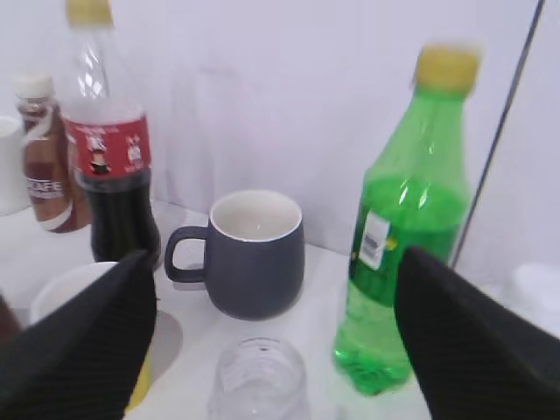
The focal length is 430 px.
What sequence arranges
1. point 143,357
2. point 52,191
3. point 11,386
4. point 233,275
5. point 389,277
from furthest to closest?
point 52,191 > point 233,275 > point 389,277 > point 143,357 > point 11,386

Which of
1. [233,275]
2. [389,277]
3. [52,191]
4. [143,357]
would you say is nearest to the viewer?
[143,357]

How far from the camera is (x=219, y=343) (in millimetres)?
331

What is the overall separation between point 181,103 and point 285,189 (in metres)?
0.136

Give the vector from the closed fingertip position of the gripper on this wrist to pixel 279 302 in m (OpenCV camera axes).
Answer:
(-0.001, 0.064, 0.232)

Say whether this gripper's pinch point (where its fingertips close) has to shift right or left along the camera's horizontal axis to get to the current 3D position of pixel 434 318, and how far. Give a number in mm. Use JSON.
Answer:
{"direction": "right", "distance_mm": 35}

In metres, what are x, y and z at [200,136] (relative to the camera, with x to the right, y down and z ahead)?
(-0.084, -0.060, 0.444)

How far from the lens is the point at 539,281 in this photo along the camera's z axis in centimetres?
26.5

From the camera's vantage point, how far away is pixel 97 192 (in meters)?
0.334

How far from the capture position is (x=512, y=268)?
0.391m

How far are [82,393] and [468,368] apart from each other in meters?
0.072

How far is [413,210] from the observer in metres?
0.229

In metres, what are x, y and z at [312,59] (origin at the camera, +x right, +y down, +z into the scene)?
(0.026, -0.113, 0.364)

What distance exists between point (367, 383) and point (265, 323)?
0.094 meters

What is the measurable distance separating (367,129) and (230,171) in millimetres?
154

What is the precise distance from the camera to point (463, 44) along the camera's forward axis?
0.319 meters

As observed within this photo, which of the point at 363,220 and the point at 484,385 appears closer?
the point at 484,385

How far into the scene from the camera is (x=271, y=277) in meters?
0.337

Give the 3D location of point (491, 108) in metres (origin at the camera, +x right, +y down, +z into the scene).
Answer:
(0.162, -0.066, 0.334)

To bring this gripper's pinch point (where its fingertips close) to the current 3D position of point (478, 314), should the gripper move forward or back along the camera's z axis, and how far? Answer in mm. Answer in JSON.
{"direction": "back", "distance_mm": 36}

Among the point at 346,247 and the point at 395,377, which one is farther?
the point at 346,247

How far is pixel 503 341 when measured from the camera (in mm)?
75

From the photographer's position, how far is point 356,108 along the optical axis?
372 mm

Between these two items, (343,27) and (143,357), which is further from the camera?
(343,27)

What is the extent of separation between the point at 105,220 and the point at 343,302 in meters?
0.212

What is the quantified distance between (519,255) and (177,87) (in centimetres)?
35.3

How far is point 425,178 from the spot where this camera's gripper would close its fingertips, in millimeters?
143
